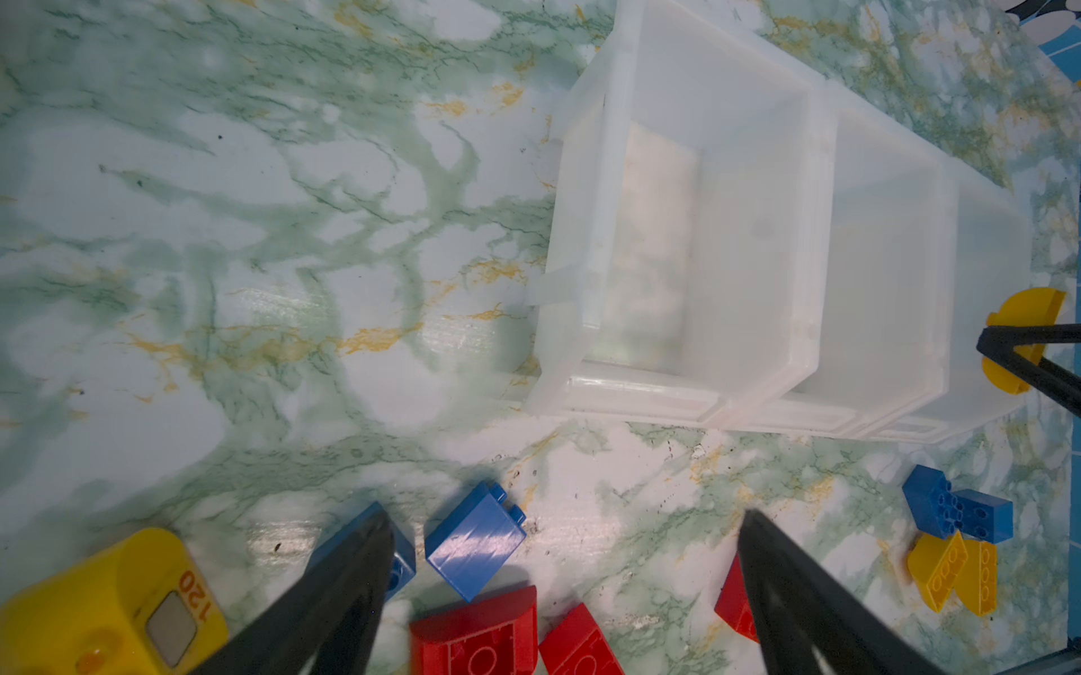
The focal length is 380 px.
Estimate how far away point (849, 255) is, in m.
0.267
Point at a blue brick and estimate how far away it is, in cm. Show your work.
Position in the image: (474, 540)
Endpoints: (451, 512), (503, 563)
Size in the image = √((503 - 451)² + (563 - 512)²) = 73 px
Actual size ≈ 3.5 cm
Distance = focal length × actual size / size in the image = 380 × 3.5 / 73 = 18.2 cm
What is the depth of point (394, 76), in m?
0.188
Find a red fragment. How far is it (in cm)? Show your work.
Position in the image: (482, 638)
Endpoints: (410, 632), (536, 630)
Size in the image = √((536 - 410)² + (632 - 630)²) = 126 px
Actual size ≈ 6.1 cm
Distance = focal length × actual size / size in the image = 380 × 6.1 / 126 = 18.4 cm
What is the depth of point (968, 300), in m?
0.296
